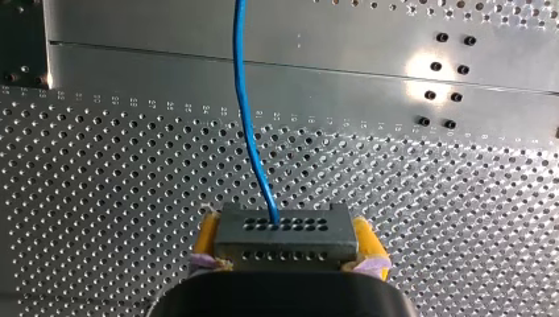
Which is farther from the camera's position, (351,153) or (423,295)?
(423,295)

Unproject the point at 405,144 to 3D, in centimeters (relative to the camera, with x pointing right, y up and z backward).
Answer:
(14.4, 2.9, -46.0)

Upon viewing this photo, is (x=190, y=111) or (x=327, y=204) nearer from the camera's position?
(x=190, y=111)

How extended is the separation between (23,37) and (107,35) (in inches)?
3.45

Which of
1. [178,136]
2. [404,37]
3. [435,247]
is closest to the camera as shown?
[404,37]

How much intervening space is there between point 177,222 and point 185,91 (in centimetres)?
16.0

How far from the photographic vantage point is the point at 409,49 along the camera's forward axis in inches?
16.81

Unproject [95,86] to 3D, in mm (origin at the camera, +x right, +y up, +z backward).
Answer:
(-203, 91, -436)

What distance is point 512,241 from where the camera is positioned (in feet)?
1.641

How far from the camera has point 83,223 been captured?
1.597 feet

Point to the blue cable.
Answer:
(247, 119)

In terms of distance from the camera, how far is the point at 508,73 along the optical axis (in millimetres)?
436

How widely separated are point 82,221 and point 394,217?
38.2cm

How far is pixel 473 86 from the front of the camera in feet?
1.444

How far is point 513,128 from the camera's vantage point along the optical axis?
45.5cm

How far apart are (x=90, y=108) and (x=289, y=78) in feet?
0.735

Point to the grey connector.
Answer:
(284, 231)

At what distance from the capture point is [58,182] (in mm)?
470

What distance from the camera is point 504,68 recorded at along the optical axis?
0.434m
